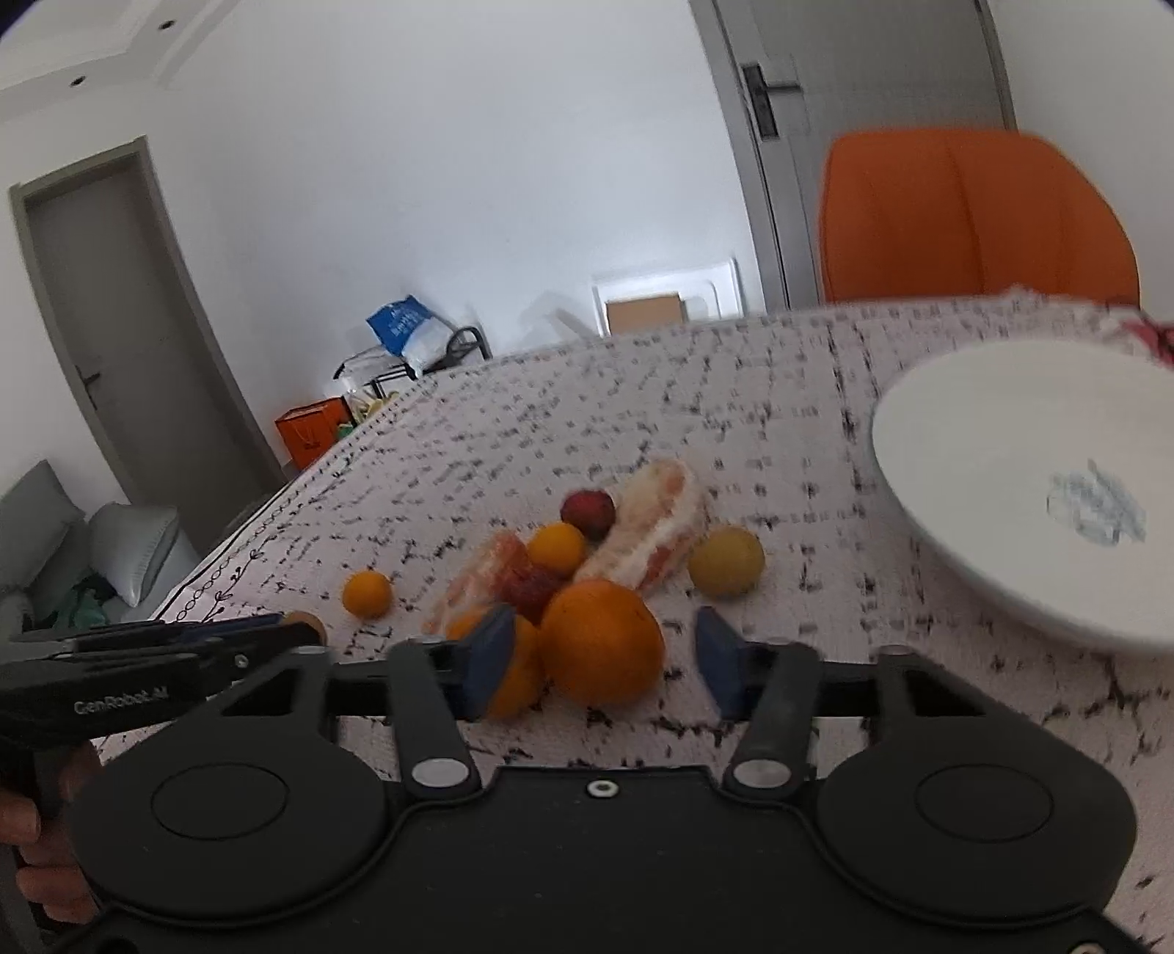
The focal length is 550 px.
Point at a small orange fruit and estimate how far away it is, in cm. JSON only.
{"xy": [601, 637], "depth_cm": 16.1}
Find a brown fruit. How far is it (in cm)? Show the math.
Location: (588, 511)
Edges: (568, 496), (612, 526)
Span in pixels = √((612 − 568)² + (526 − 496)²) = 53 px
Real span ≈ 2.4 cm
Depth = focal length × real span / span in pixels = 550 × 2.4 / 53 = 24.9 cm
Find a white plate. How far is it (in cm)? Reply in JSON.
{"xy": [1029, 459], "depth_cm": 19.6}
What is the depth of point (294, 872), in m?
0.035
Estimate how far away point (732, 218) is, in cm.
148.4
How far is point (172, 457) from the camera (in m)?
1.992
